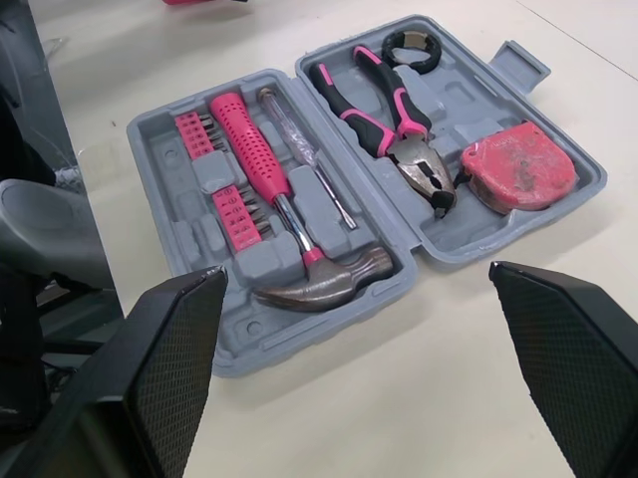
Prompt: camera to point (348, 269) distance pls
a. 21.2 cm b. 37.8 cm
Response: a

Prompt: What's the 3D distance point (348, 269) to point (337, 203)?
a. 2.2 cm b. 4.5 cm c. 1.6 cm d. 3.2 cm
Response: b

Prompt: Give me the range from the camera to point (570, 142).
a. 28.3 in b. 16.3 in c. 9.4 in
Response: c

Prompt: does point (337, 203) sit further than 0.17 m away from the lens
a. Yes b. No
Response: a

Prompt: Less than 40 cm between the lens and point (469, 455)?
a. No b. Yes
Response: b

